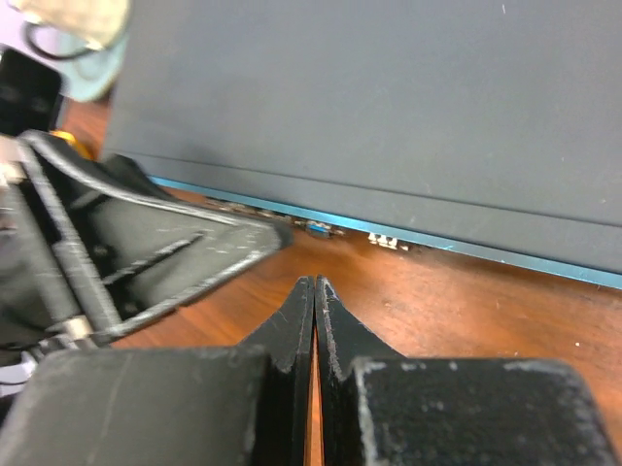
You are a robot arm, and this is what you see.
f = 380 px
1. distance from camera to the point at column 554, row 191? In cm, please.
13.9 centimeters
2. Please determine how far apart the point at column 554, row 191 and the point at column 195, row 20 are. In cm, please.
27.0 centimeters
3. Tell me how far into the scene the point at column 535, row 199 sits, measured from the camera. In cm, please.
14.3 centimeters
